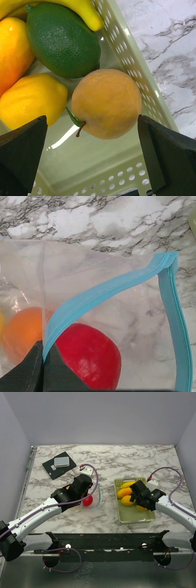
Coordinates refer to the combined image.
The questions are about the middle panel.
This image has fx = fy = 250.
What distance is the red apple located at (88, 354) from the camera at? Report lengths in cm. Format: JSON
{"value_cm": 21.0}
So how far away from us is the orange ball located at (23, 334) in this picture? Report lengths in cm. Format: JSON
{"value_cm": 25.2}
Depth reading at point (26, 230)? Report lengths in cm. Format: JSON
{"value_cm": 34.9}
